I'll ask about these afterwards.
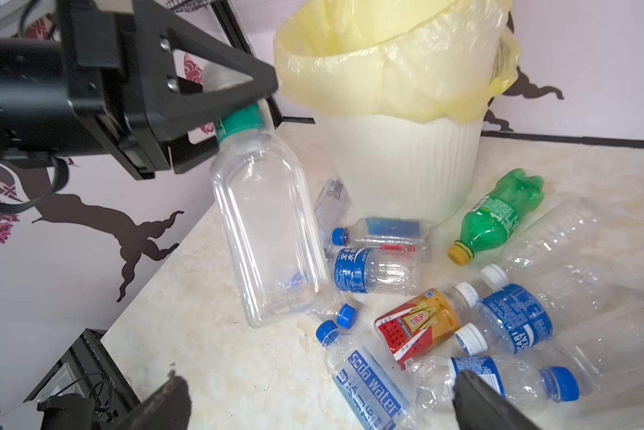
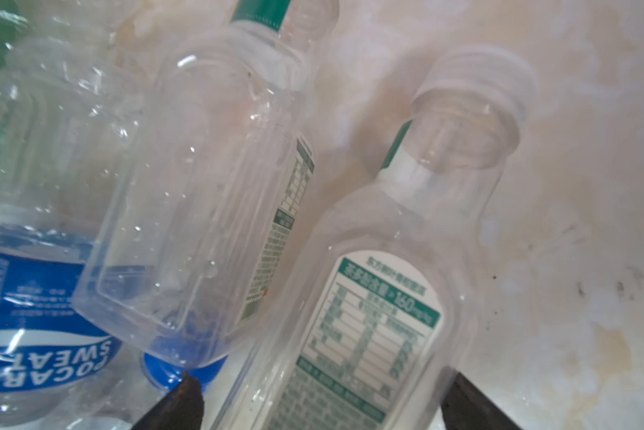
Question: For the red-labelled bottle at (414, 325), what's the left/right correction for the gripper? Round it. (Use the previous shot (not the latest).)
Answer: 0.12 m to the right

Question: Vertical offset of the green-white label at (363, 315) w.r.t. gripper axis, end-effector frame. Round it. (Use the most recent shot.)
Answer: 0.03 m up

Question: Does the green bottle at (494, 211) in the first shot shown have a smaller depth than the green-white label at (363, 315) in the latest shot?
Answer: No

